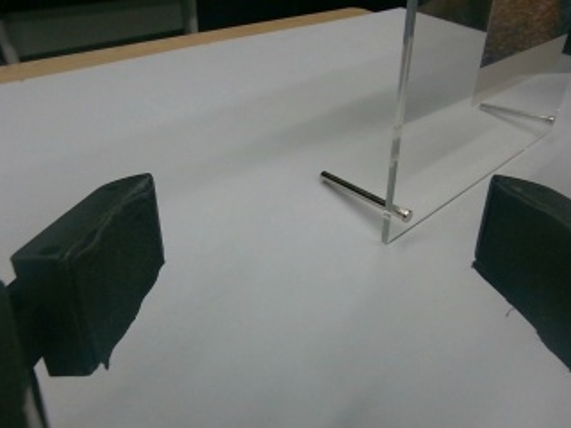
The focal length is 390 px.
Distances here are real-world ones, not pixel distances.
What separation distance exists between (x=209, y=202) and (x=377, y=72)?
0.293 metres

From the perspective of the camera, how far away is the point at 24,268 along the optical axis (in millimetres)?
63

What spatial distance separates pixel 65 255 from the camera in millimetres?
63

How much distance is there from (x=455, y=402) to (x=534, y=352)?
0.050 metres

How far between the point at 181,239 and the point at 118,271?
0.141 metres

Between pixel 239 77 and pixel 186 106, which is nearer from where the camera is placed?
pixel 186 106

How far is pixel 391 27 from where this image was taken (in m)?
0.599

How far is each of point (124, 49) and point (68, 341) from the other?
0.499m

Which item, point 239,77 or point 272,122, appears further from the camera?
point 239,77

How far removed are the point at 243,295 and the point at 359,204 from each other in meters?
0.102

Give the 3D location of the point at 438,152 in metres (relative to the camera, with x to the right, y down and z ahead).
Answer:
(0.121, -0.049, 0.303)

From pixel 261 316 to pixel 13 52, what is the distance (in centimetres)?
166.1

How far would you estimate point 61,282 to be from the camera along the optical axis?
2.50 inches

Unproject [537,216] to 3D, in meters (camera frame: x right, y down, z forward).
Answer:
(0.052, 0.001, 0.078)

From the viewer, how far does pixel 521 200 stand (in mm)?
82

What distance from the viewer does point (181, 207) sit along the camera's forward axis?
0.235 m

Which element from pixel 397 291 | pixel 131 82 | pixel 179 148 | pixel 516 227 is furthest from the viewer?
pixel 131 82

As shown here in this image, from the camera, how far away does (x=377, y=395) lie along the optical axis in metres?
0.153

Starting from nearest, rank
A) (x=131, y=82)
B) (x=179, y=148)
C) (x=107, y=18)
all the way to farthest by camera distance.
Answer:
1. (x=179, y=148)
2. (x=131, y=82)
3. (x=107, y=18)

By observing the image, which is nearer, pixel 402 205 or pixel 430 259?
pixel 430 259

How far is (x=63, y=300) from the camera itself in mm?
65

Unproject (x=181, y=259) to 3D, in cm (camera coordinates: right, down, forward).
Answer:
(-5.4, 2.4, 20.3)

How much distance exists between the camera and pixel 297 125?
32.5 cm
